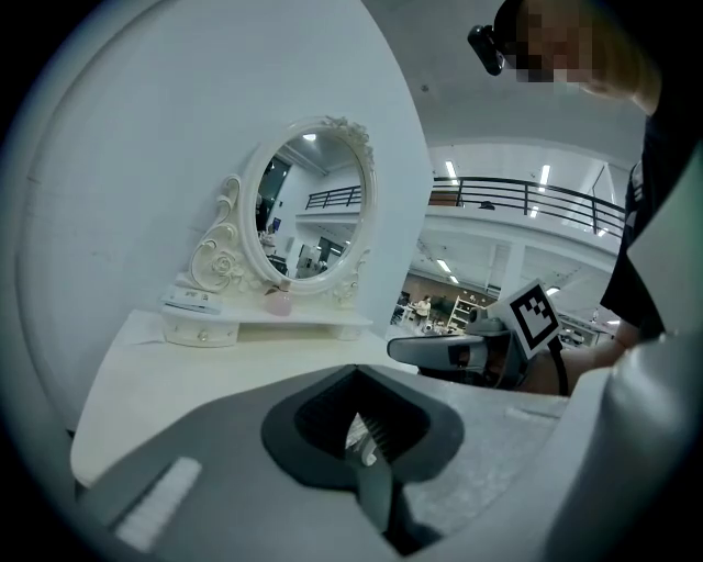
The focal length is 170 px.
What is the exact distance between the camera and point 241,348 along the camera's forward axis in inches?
14.42

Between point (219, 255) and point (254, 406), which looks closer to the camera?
point (254, 406)

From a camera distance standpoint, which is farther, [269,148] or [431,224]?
[431,224]

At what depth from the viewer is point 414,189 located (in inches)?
39.29

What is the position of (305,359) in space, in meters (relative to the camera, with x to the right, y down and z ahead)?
(-0.137, 0.225, 0.447)

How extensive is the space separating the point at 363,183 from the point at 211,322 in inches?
29.12

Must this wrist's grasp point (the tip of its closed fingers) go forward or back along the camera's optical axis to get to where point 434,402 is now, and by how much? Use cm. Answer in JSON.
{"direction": "back", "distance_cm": 5.7}

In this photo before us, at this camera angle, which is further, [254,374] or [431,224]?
[431,224]

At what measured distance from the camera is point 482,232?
2292mm

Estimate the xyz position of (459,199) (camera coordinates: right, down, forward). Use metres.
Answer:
(2.121, -1.657, 2.765)

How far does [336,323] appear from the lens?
1.969 ft

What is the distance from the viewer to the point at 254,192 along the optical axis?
38.2 cm

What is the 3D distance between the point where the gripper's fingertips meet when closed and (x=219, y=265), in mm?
450

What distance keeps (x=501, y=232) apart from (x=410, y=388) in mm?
3221

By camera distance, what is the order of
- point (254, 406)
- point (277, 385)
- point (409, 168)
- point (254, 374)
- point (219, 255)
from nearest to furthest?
point (254, 406) < point (277, 385) < point (254, 374) < point (219, 255) < point (409, 168)

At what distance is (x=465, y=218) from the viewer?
2.472m

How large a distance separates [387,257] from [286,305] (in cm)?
65.6

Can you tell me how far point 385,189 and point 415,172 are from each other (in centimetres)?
43.1

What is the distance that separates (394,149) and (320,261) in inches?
28.47

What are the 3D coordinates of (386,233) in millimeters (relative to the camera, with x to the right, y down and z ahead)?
(178, -265, 863)

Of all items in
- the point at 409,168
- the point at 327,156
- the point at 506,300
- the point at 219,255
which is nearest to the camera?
the point at 506,300

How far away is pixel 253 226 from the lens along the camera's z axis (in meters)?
0.408

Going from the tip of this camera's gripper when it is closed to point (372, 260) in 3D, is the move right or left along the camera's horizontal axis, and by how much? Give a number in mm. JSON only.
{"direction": "right", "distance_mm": 94}

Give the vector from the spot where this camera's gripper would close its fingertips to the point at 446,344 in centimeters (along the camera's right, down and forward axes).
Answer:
(8.3, 0.7, 3.4)

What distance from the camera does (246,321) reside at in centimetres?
36.0

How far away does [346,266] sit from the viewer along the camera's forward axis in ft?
2.338

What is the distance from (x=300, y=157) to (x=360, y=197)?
0.317 m
